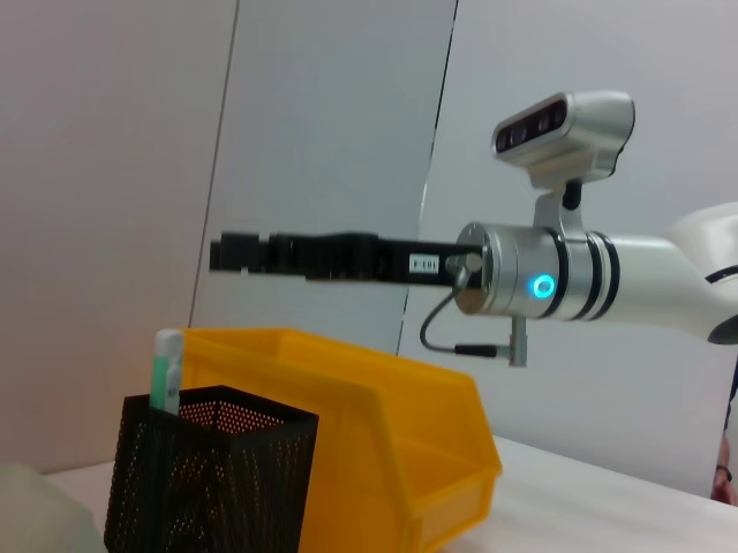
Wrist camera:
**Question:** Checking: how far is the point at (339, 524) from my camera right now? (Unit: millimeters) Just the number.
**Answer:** 424

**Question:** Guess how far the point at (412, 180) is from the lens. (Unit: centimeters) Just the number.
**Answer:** 91.3

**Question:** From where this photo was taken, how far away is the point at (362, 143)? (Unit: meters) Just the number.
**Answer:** 0.798

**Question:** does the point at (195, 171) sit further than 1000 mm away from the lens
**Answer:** No.

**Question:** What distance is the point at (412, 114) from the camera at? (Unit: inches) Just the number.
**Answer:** 34.8

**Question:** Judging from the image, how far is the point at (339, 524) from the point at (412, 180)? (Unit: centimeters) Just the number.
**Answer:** 56.7

